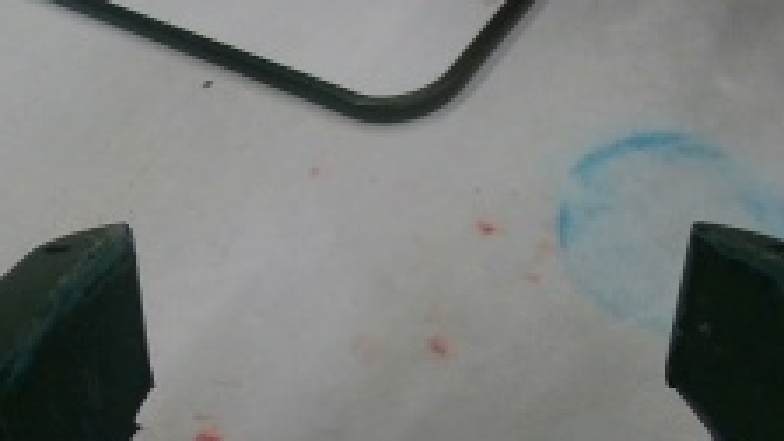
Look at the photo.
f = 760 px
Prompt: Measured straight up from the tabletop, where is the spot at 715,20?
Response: About 0.0 in.

